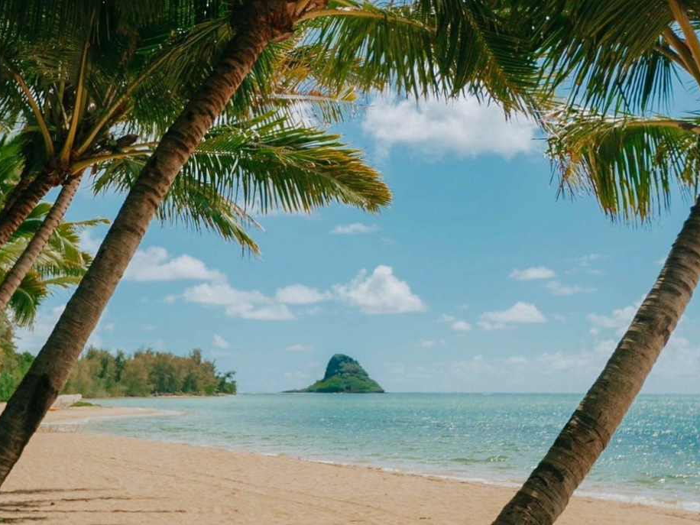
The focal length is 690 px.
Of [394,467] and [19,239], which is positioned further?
[394,467]

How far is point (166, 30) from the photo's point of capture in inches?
223

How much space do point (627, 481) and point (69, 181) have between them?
53.6 feet

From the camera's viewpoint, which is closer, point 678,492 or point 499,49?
point 499,49

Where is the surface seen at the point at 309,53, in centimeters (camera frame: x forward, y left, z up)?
(712, 43, 217)

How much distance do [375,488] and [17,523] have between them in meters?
6.20

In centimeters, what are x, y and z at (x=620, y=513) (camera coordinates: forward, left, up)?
(1008, -393, -365)

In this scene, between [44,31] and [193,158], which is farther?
[193,158]

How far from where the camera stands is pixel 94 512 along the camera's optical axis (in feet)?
22.9

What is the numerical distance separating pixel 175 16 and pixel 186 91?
2.41 feet

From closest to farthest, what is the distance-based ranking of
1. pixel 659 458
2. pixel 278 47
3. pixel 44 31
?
1. pixel 44 31
2. pixel 278 47
3. pixel 659 458

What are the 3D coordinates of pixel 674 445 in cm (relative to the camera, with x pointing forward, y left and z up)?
(3412, -1596, -903)

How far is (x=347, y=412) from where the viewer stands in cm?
7701

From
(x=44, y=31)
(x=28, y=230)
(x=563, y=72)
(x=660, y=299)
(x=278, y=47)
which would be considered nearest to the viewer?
(x=660, y=299)

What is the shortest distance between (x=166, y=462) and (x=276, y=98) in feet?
27.2

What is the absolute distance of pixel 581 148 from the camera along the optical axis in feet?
17.6

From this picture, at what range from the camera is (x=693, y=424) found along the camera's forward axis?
5809cm

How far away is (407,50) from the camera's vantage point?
5.55m

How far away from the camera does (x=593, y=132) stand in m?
5.09

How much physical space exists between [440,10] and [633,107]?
147 cm

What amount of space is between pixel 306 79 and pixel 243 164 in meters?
1.57

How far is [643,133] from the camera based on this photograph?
5.16 meters

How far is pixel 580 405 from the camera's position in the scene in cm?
287
